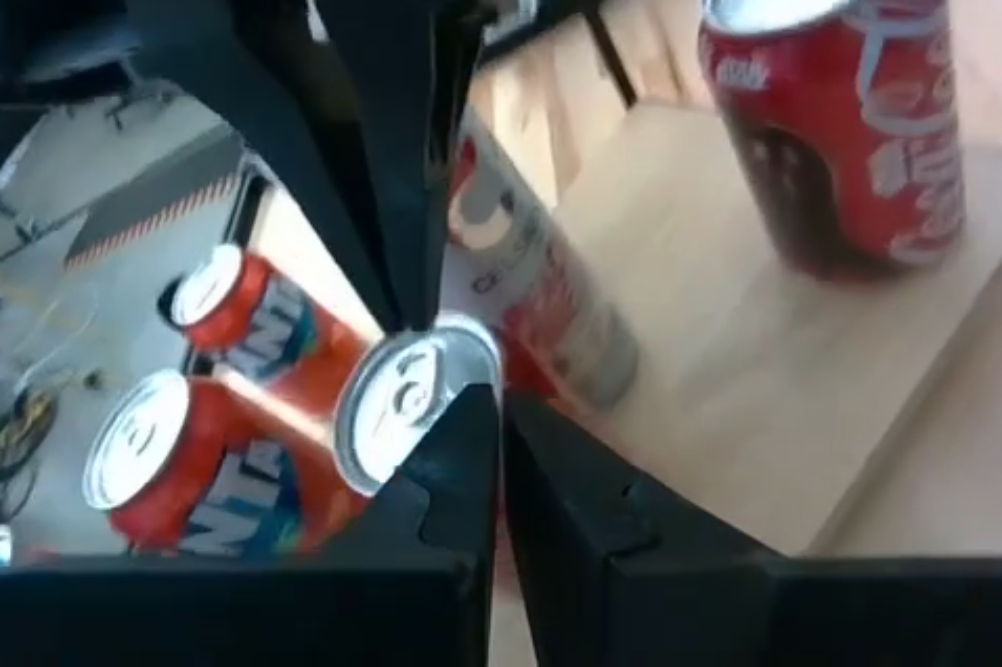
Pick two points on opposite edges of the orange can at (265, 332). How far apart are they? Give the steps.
Real size: about 6.1 cm
Endpoints: (241, 374), (295, 284)
Size in pixels = sqrt((295 - 241)^2 + (374 - 284)^2) = 105 px
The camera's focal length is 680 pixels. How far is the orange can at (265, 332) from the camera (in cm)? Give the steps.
Depth = focal length * real size / size in pixels = 680 * 6.1 / 105 = 39.5 cm
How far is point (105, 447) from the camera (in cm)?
25.9
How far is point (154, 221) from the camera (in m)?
3.095
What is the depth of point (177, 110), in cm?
378.9
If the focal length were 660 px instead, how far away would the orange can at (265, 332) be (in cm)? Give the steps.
Depth = focal length * real size / size in pixels = 660 * 6.1 / 105 = 38.3 cm
